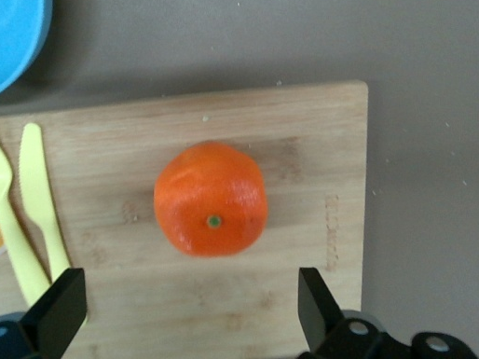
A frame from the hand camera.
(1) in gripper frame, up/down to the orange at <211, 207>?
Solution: According to the wrist camera, the orange at <211, 207> sits relative to the claw's center line at 2 cm up.
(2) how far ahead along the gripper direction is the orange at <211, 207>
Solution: The approach-axis offset between the TCP and the orange at <211, 207> is 5 cm.
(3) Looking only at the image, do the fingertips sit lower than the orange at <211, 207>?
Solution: Yes.
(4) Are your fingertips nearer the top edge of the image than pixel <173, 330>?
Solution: Yes.
